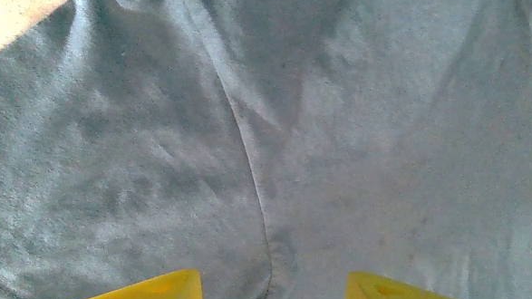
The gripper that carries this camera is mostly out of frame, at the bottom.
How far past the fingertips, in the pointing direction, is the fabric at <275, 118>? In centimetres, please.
It's 13.2 centimetres.

